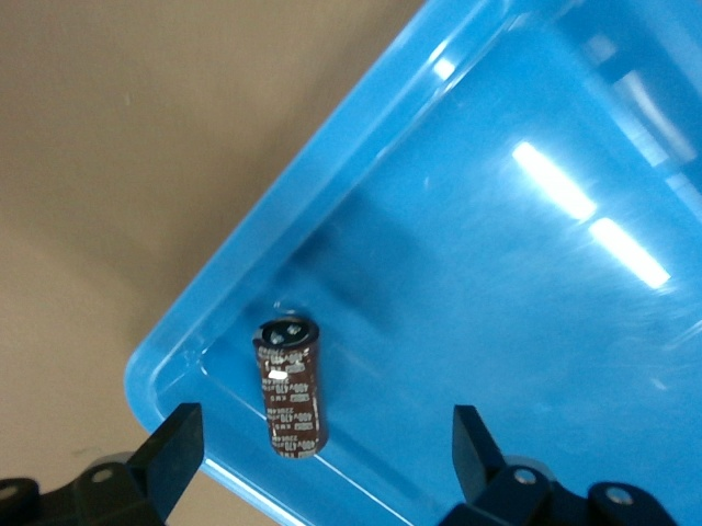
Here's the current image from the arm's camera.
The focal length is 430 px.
- less depth (pixel (404, 149) vs the capacitor at (290, 382)): pixel (404, 149)
- distance from camera to pixel (663, 335): 7 inches
- depth to pixel (372, 300): 8 inches
- farther item, pixel (418, 32) vs pixel (270, 125): pixel (270, 125)
- range the capacitor at (290, 382) to pixel (372, 300): 2 inches
- distance from camera to pixel (648, 170): 6 inches
- pixel (363, 123) z-depth: 5 inches
